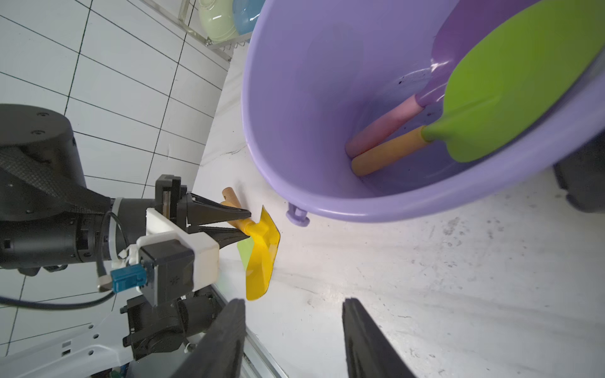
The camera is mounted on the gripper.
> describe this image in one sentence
A wrist camera looks down at a purple tub holding toy garden trowels on a pale marbled surface, while another robot gripper at left holds a yellow object near a white tiled wall.
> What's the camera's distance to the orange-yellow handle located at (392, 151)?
Somewhere near 9 inches.
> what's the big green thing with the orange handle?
a toy garden trowel
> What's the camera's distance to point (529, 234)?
I'd say 7 inches.
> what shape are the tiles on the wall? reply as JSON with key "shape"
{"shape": "rectangular"}
